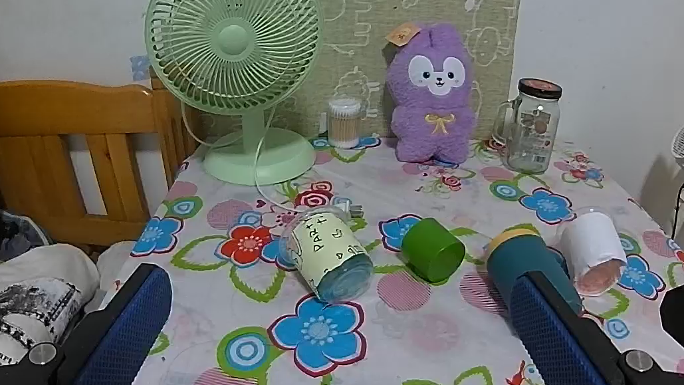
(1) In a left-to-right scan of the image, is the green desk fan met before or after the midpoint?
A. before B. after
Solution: A.
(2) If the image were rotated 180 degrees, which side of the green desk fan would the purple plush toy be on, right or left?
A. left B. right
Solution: A.
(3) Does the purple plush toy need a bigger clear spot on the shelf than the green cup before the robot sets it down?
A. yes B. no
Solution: A.
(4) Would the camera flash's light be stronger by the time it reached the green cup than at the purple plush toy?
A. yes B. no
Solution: A.
